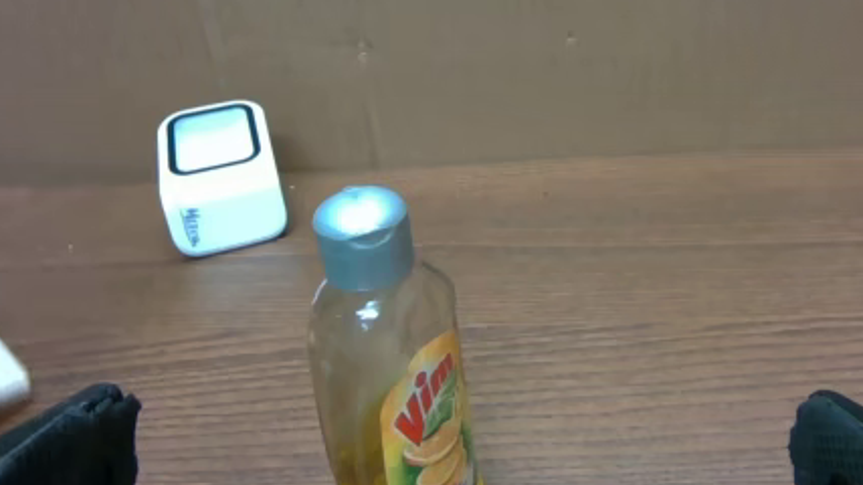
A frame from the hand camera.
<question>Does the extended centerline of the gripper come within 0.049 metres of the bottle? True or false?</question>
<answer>False.</answer>
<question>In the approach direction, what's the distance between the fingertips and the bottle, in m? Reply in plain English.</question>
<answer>Around 0.104 metres forward.</answer>
